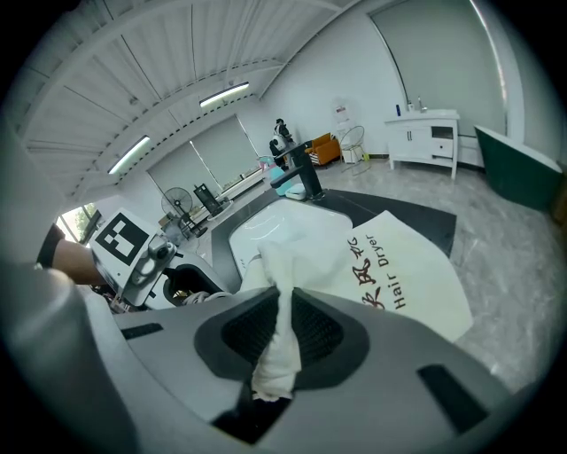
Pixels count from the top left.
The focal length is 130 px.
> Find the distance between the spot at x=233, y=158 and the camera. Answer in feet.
13.5 ft
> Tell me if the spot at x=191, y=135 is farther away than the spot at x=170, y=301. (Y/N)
Y
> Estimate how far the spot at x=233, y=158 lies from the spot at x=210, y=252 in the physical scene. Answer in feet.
11.0 ft
